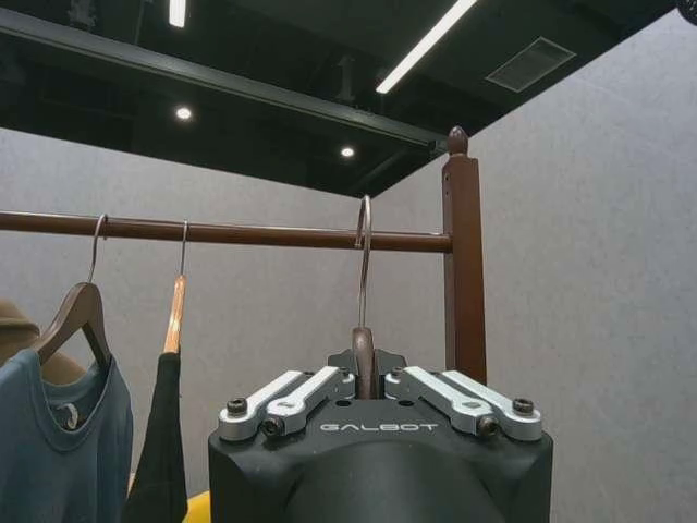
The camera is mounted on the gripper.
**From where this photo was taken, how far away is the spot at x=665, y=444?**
About 0.678 m.

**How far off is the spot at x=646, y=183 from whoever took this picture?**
About 0.786 m.

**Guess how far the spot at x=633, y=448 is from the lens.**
About 0.695 m.

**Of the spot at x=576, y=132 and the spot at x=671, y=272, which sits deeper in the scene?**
The spot at x=576, y=132.

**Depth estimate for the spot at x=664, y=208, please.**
About 0.758 m.

